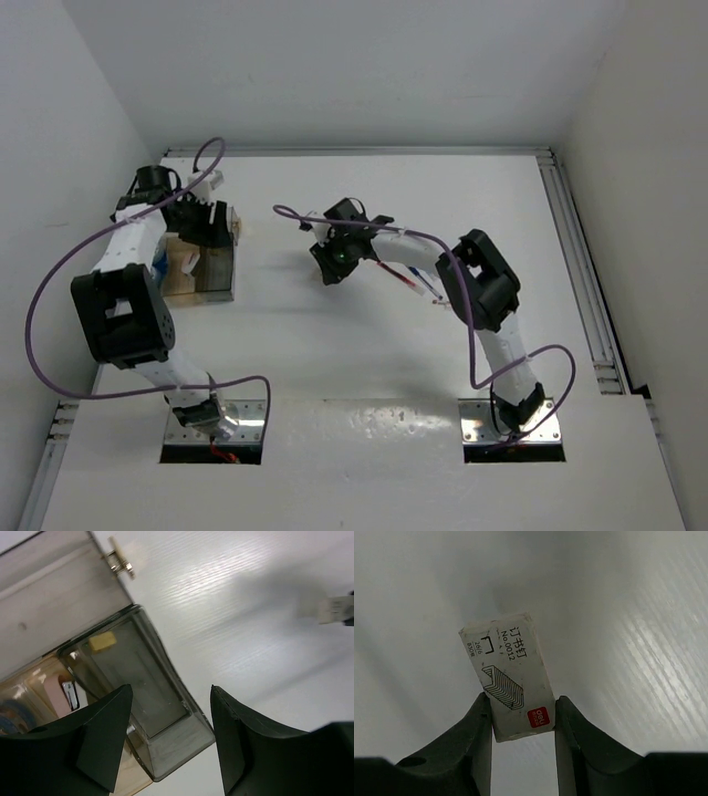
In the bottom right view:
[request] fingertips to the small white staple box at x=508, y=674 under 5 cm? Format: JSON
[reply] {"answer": true}
